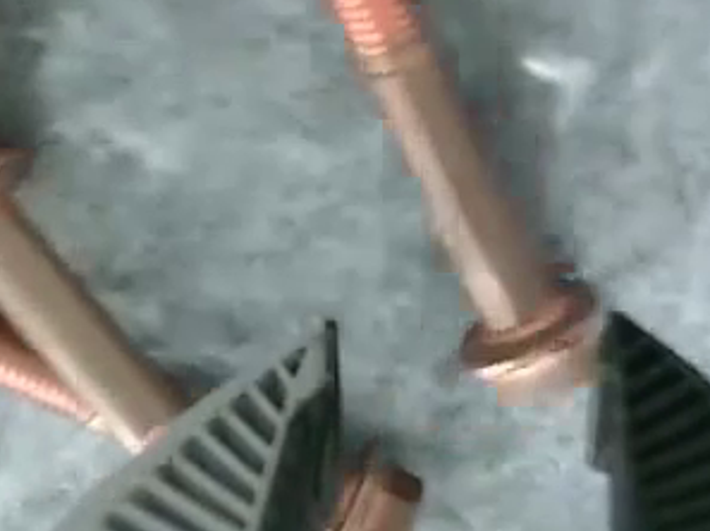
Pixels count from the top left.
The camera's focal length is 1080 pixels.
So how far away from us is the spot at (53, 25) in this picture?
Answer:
Roughly 5.1 in from the viewpoint.
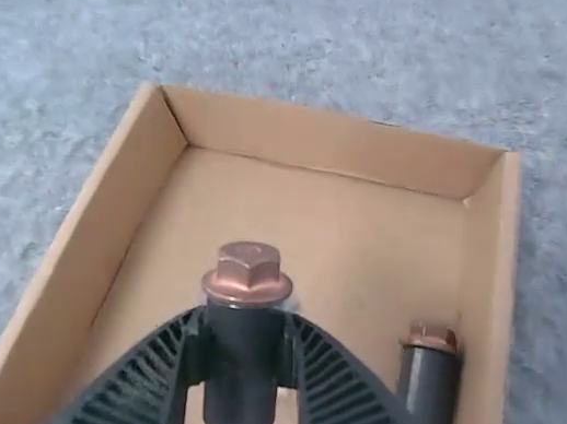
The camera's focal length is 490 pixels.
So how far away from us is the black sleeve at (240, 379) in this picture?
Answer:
Roughly 4.4 in from the viewpoint.
